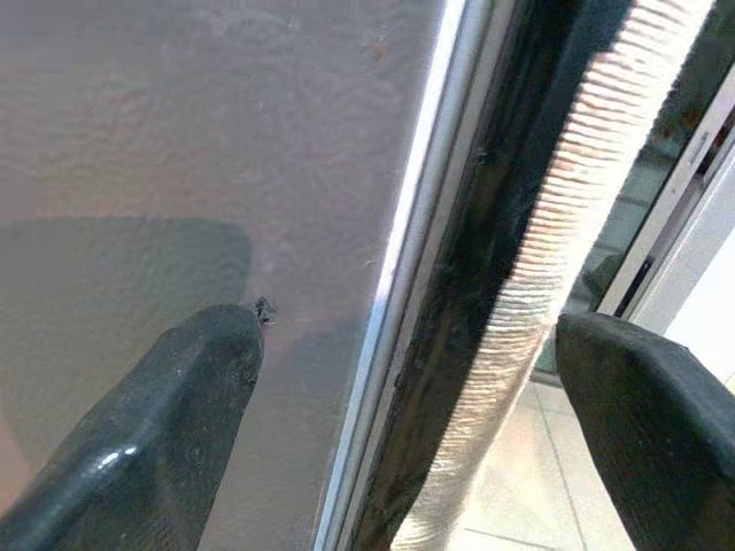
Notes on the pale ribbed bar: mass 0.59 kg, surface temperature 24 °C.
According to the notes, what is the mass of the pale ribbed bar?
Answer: 0.59 kg
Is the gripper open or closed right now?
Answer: Open
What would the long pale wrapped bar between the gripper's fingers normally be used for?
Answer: Probably as a handle to pull
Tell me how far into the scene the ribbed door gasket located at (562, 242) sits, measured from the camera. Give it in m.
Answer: 0.086
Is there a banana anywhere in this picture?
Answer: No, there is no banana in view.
